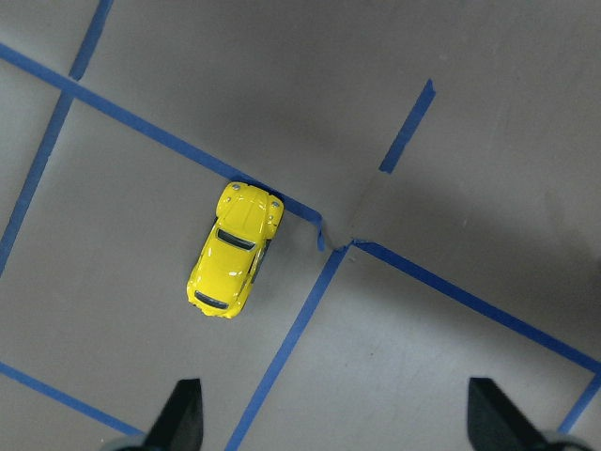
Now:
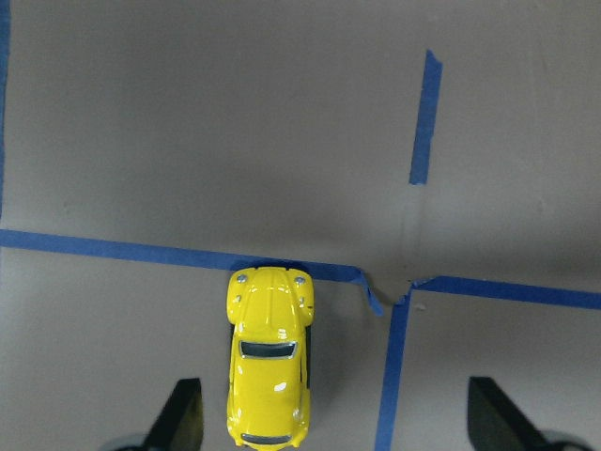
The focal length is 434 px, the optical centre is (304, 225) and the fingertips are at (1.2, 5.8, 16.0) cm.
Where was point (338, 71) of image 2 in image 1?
[361, 68]
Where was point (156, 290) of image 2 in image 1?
[172, 173]
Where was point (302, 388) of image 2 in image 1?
[247, 278]
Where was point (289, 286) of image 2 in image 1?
[266, 205]
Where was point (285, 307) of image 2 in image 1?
[258, 219]
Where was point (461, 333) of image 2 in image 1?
[373, 287]
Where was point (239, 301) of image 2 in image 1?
[228, 201]
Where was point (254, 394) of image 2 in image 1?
[214, 268]
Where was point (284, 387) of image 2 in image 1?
[236, 274]
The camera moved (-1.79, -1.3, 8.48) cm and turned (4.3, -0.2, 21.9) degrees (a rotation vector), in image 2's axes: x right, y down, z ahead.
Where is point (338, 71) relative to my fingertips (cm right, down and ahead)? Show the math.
Same point in image 1: (361, 68)
Lens distortion: small
Without the rotation = (361, 68) rotated by (-4.3, 0.2, -21.9) degrees = (306, 93)
Shift in x = 306 - 338 = -32 px
Pixels from centre = 306 - 304 = 2 px
Depth = (focal length * move right - pixels from centre * move ahead) / shift = (434 * (-1.79) - 2 * 8.48) / (-32) = (-776.86 - 16.96) / (-32) = -793.82 / (-32) = 24.8 cm
Right of the camera = (x - centre x) * depth / focal length = (338 - 304) * 24.8 / 434 = 1.9 cm
Down from the camera = (y - centre y) * depth / focal length = (71 - 225) * 24.8 / 434 = -8.8 cm
From the fingertips = (right, down, depth) - fingertips = (1.9, -8.8, 24.8) - (1.2, 5.8, 16.0) = (0.7, -14.6, 8.8) cm
Between the fingers? no
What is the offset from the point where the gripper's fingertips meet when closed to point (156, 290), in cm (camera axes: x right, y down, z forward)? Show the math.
Same point in image 1: (172, 173)
Lens distortion: small
Without the rotation = (172, 173) rotated by (-4.3, 0.2, -21.9) degrees = (170, 257)
Shift in y = 257 - 290 = -33 px
Pixels from centre = 257 - 225 = 32 px
Depth = (focal length * move down - pixels from centre * move ahead) / shift = (434 * (-1.3) - 32 * 8.48) / (-33) = (-564.2 - 271.36) / (-33) = -835.56 / (-33) = 25.3 cm
Right of the camera = (x - centre x) * depth / focal length = (156 - 304) * 25.3 / 434 = -8.6 cm
Down from the camera = (y - centre y) * depth / focal length = (290 - 225) * 25.3 / 434 = 3.8 cm
From the fingertips = (right, down, depth) - fingertips = (-8.6, 3.8, 25.3) - (1.2, 5.8, 16.0) = (-9.8, -2.0, 9.3) cm
Between the fingers? no
